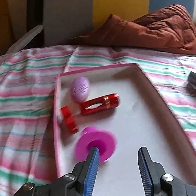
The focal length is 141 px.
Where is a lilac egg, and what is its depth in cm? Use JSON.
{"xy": [79, 89], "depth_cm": 24.4}
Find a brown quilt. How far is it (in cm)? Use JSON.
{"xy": [144, 32], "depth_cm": 39.3}
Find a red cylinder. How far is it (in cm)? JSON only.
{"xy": [100, 101], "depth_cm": 23.5}
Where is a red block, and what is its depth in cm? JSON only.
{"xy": [69, 118], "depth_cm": 20.2}
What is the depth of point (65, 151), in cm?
19.6
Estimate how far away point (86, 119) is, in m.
0.24
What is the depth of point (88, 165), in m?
0.09
